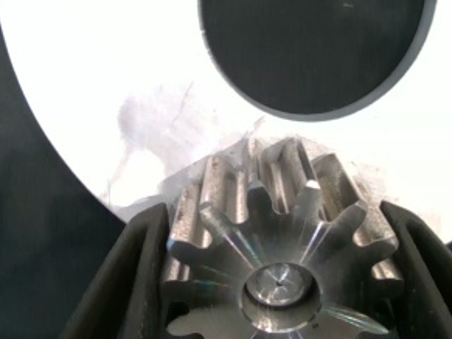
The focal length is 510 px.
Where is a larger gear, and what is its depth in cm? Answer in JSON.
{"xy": [277, 272], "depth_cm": 10.5}
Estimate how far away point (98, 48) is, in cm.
11.4
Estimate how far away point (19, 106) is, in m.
0.125
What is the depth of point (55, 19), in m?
0.112
